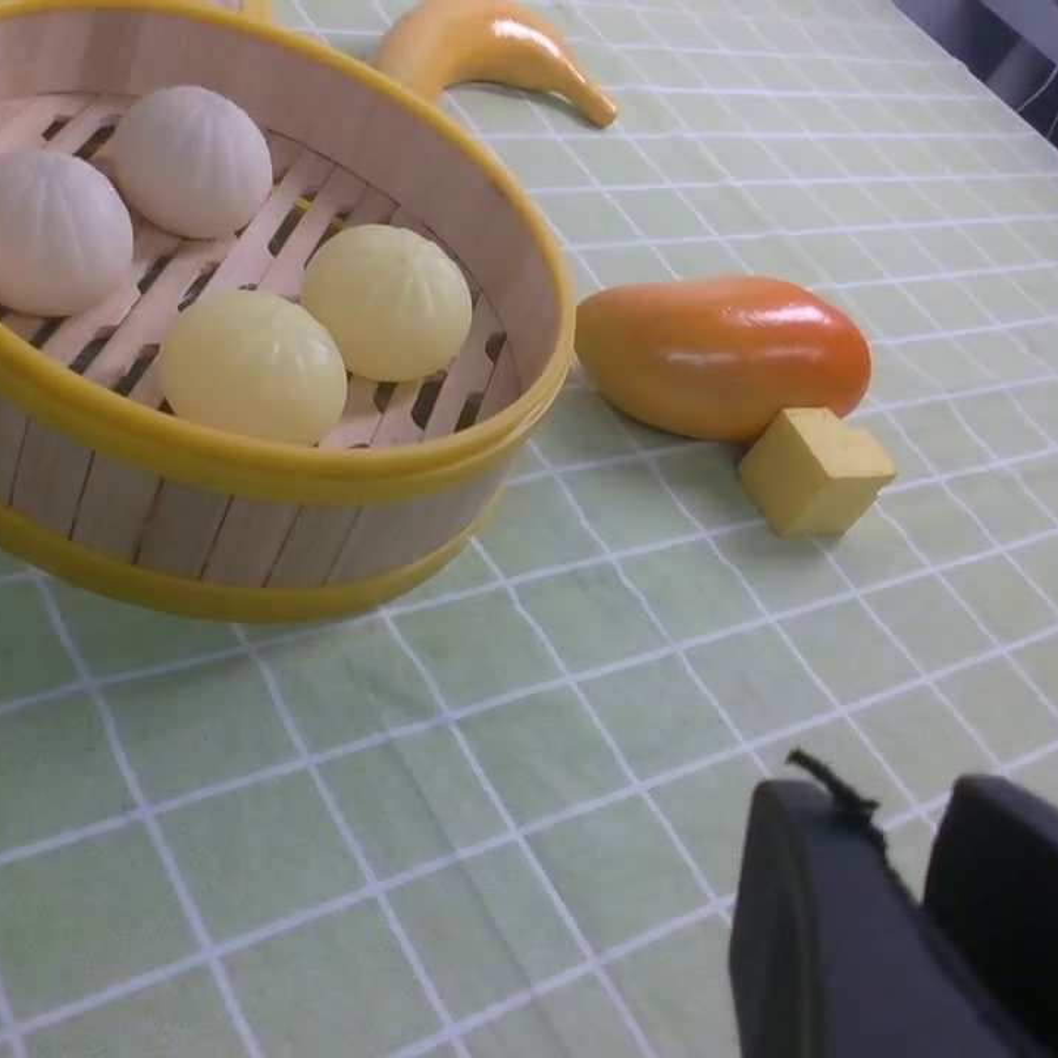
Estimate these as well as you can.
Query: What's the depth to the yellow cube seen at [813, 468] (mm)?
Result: about 487mm
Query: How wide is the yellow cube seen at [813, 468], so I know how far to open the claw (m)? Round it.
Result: about 0.05m
